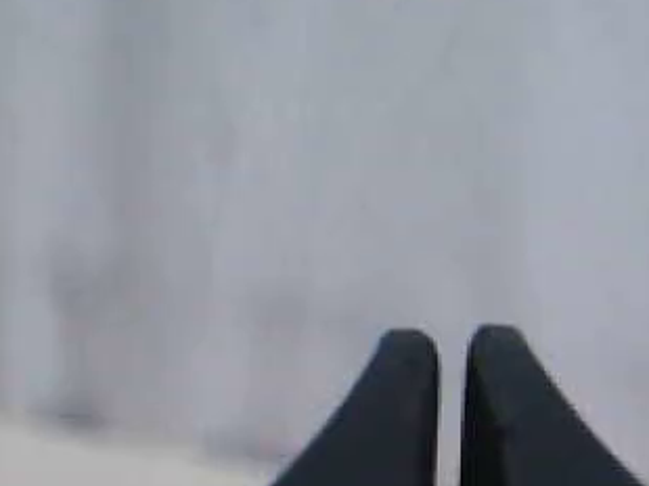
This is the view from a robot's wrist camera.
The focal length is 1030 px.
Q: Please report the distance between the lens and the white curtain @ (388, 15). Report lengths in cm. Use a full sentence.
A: In camera coordinates, the white curtain @ (388, 15) has a depth of 66.6 cm.
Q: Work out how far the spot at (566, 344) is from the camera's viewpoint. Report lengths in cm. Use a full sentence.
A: In this image, the depth of the spot at (566, 344) is roughly 69.7 cm.
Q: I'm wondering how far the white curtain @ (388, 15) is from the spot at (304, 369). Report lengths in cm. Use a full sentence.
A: From the spot at (304, 369) to the white curtain @ (388, 15) it is 25.6 cm.
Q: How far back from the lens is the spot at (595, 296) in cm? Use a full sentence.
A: The distance between the camera and the spot at (595, 296) comes out to 68.5 cm.
